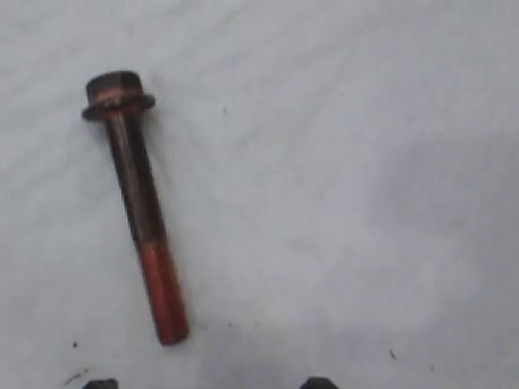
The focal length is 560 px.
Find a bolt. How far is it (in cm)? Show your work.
Position in the image: (137, 205)
Edges: (107, 74), (182, 295)
Size in the image = √((182 − 107)² + (295 − 74)²) = 233 px
Real size ≈ 6.6 cm
Distance from the camera = focal length × real size ÷ size in the image = 560 × 6.6 ÷ 233 = 15.9 cm
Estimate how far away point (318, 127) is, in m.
0.163
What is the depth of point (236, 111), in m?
0.164
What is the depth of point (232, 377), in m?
0.169
